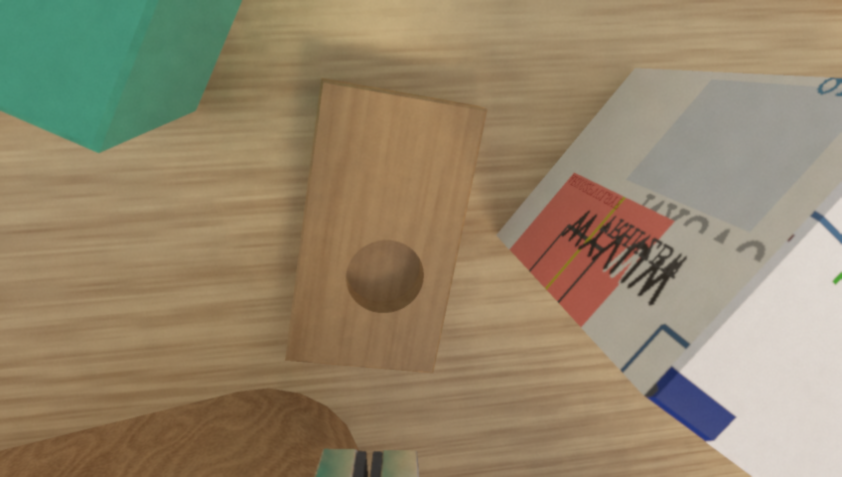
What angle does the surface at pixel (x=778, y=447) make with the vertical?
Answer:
90 deg.
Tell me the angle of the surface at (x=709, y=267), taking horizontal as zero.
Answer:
90 deg.
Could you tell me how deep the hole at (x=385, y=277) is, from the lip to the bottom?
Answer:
6 mm.
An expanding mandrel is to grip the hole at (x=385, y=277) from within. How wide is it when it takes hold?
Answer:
17 mm.
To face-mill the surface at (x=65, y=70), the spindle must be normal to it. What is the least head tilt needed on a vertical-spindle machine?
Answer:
0 deg.
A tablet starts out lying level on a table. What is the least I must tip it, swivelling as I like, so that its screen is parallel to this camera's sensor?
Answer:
19 deg.
